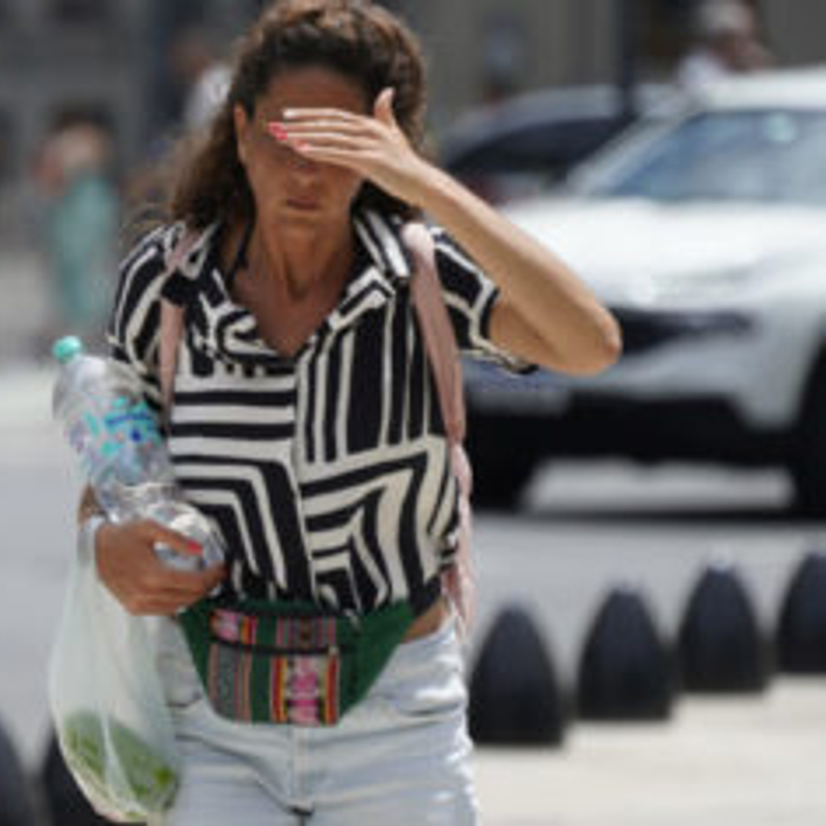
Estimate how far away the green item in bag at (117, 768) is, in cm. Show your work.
Opposite edges: (65, 764), (176, 764)
Real span ≈ 12.7 cm
Span in pixels = 176 − 65 = 111 px
Focal length ≈ 7590 px
Distance = focal length × real span ÷ span in pixels = 7590 × 12.7 ÷ 111 = 868.4 cm
